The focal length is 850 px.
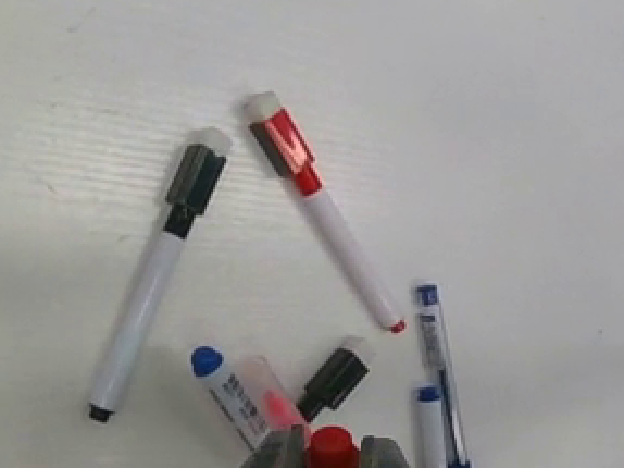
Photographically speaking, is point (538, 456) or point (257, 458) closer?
point (257, 458)

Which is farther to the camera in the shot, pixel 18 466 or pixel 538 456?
pixel 538 456

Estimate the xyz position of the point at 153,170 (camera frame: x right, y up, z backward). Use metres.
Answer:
(-0.056, 0.021, -0.313)

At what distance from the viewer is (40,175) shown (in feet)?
0.967

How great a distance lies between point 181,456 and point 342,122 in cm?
14.5

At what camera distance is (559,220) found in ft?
1.338

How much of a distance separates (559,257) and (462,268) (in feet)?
0.198

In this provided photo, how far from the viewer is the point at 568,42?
1.334 ft

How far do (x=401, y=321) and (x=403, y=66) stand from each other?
105mm

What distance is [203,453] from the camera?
322mm

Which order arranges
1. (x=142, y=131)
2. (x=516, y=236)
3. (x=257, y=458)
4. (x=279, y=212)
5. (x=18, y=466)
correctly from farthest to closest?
(x=516, y=236) → (x=279, y=212) → (x=142, y=131) → (x=18, y=466) → (x=257, y=458)

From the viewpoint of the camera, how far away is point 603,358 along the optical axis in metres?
0.425

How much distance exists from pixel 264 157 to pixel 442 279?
9.9 centimetres

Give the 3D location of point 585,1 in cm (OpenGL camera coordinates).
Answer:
(13.0, 10.9, -41.1)

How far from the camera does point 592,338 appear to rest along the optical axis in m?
0.421

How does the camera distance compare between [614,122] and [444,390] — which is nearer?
[444,390]

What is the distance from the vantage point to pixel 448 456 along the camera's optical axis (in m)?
0.373

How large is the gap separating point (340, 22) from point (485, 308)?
14.0 centimetres

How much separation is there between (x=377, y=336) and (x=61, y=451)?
0.136 m

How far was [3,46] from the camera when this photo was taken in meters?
0.290

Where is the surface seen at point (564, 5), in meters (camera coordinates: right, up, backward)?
(0.117, 0.105, -0.405)

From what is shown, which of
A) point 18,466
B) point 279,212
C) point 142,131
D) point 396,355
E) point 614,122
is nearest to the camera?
point 18,466

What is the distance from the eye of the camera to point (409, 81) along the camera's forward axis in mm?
364
